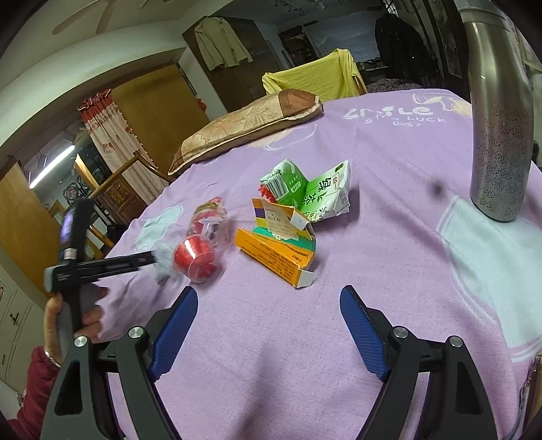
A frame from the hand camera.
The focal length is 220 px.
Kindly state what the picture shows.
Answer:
The picture shows a gripper's view of an indoor room in which several colourful packages rest on a cloth-covered surface while a person's hand holds a black device nearby.
Range to the point at <426, 255> in cm? Return JSON.
Answer:
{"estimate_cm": 14}
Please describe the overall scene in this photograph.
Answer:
A bed or similar surface covered with a pale purple sheet holds several colourful packages, including an orange one, a green and white one, and a clear one with red contents. A brown patterned cushion or pillow lies behind them, and a metallic cylindrical container stands to the right. Black gripper fingers are visible in the foreground, and a hand holding a black device appears on the left.
Which of the point at <278, 201> or the point at <135, 97> is the shorter distance from the camera? Return JSON.
Answer:
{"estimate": "point at <278, 201>"}
From the camera's viewpoint, is the purple bed sheet seen at <396, 273> closer in than the point seen at <203, 246>? Return JSON.
Answer:
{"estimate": true}
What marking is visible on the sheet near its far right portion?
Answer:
White lettering, including the word "LUCK", is printed on the sheet there.
